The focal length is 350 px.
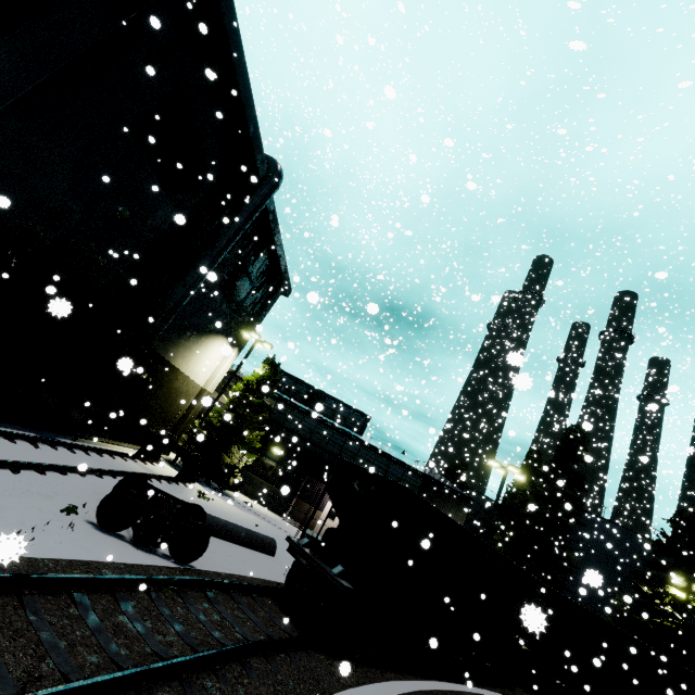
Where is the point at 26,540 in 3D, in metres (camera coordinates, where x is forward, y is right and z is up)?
(6.53, -6.03, -3.62)

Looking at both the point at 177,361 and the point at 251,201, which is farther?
the point at 177,361

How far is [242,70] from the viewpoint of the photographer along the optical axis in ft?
45.9

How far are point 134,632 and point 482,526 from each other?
184 feet

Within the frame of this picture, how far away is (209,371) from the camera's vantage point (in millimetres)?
25250

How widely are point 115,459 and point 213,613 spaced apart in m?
10.5

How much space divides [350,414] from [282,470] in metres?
7.94

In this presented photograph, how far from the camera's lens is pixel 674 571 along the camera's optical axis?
1018 inches

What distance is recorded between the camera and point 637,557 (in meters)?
29.0

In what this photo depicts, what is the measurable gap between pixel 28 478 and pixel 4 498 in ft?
4.75

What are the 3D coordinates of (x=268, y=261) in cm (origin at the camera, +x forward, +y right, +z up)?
(2583, -585, 642)

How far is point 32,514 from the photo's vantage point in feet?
24.6

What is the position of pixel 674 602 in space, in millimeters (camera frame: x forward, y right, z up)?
(26953, 25395, -19752)

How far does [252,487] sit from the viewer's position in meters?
26.2

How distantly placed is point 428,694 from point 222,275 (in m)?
20.6

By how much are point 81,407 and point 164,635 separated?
1270cm

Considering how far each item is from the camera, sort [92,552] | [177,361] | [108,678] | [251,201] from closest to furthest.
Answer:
[108,678] < [92,552] < [251,201] < [177,361]

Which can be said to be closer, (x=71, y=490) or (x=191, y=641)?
(x=191, y=641)

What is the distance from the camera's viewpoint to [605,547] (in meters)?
32.8

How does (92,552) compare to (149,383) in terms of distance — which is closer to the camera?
(92,552)

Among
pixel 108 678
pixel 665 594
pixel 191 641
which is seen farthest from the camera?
pixel 665 594

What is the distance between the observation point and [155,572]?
7.81 m

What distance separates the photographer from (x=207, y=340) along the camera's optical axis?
2309 centimetres
